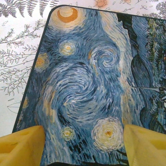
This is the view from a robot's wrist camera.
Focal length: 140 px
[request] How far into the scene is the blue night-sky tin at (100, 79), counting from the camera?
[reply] 188 millimetres.
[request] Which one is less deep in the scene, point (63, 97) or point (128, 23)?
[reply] Point (63, 97).
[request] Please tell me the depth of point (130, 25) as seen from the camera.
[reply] 224 millimetres.
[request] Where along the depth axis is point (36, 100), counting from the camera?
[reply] 174 millimetres.
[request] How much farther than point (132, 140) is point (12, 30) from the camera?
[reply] 132 millimetres.
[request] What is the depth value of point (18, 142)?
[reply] 68 millimetres.
